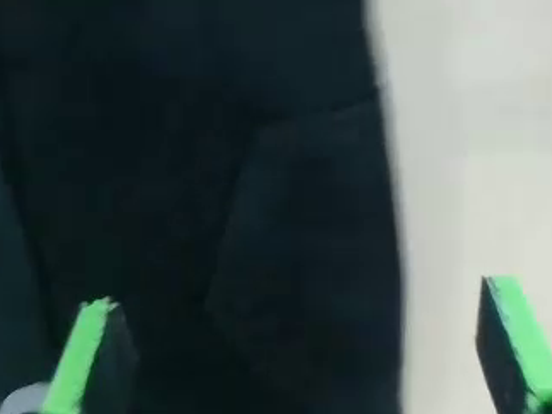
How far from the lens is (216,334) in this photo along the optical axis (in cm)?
20.2

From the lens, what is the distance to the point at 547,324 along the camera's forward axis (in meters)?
0.27

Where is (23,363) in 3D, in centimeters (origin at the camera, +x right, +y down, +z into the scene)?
(-8.5, 5.4, 19.4)

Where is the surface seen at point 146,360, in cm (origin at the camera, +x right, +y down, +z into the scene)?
(-4.3, 5.1, 20.0)

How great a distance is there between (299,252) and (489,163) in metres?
0.10

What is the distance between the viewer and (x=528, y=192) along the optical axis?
0.25 metres

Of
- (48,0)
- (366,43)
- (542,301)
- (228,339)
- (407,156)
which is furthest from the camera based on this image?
(542,301)

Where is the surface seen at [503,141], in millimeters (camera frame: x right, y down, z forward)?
(92, -26, 240)

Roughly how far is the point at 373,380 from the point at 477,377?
0.254 feet

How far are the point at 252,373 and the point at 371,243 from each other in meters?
0.06

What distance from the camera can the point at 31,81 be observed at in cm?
16.7

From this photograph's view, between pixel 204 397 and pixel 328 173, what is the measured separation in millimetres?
87

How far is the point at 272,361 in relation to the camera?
20.8 cm

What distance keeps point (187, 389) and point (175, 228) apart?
57 millimetres

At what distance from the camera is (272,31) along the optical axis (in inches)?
6.56

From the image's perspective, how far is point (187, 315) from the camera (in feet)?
0.65

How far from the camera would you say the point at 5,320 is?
0.624 feet

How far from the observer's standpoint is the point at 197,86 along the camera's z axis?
0.17 metres

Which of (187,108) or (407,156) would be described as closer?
(187,108)

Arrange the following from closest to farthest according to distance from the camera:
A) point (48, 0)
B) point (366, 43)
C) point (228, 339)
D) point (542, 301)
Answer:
1. point (48, 0)
2. point (366, 43)
3. point (228, 339)
4. point (542, 301)

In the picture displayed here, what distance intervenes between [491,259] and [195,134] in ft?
0.47

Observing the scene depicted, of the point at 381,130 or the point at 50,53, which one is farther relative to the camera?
the point at 381,130

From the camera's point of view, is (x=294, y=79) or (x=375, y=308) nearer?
(x=294, y=79)
